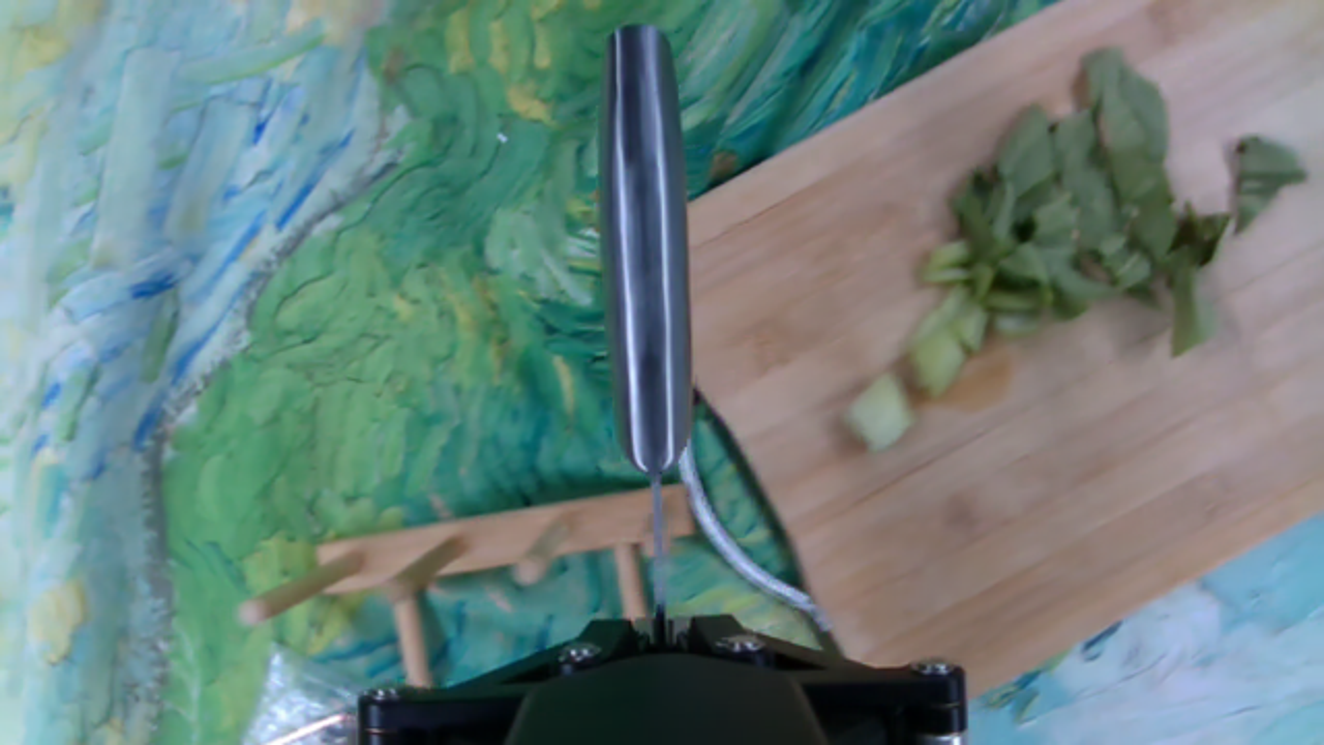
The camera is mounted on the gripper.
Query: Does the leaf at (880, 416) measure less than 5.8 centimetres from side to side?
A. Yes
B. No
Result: A. Yes
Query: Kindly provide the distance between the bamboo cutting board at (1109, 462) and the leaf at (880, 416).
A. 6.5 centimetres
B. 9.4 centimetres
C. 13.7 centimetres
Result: B. 9.4 centimetres
